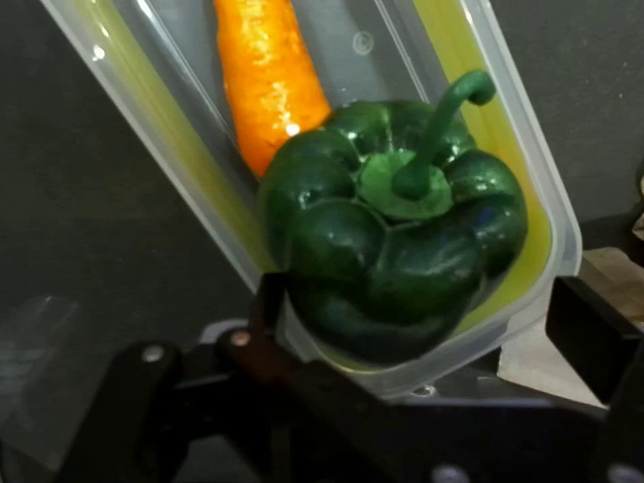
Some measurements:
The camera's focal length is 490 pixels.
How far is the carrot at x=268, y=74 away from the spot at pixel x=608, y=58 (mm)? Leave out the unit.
159
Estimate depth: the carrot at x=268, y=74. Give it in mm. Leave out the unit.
177
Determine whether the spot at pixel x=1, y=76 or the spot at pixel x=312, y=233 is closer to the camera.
spot at pixel x=312, y=233
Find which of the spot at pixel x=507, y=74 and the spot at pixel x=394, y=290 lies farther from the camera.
spot at pixel x=507, y=74
